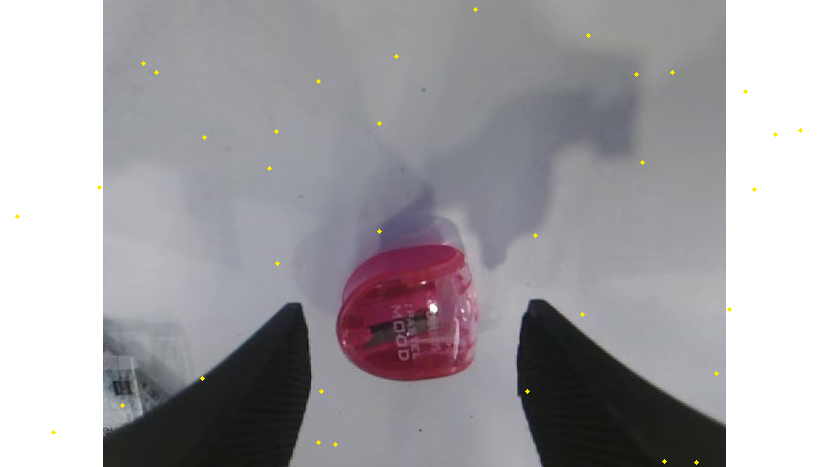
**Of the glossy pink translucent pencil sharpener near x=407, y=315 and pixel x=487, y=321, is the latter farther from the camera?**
yes

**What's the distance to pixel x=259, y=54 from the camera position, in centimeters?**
13 cm

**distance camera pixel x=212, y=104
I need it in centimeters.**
13 cm

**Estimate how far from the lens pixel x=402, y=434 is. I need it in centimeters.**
17 cm

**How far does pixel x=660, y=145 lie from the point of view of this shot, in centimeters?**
14 cm

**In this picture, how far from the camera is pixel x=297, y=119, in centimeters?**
13 cm

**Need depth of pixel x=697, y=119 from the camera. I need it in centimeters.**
14 cm

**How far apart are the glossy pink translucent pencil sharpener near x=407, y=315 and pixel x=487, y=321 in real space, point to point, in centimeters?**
3 cm

